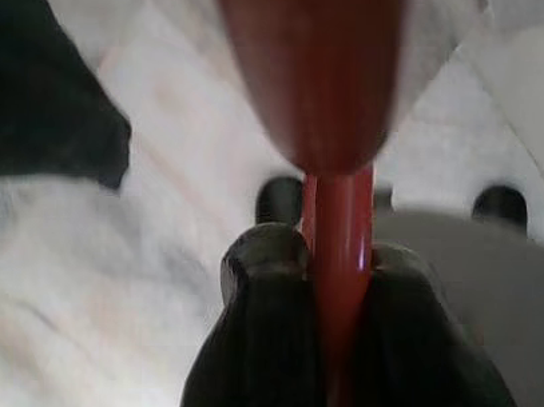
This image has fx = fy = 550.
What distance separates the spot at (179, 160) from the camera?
Approx. 0.622 m.
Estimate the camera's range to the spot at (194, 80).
Approx. 0.612 m.
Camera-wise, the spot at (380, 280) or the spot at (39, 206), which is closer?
The spot at (380, 280).
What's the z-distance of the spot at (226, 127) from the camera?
Approx. 0.621 m.
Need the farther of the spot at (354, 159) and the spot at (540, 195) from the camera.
The spot at (540, 195).
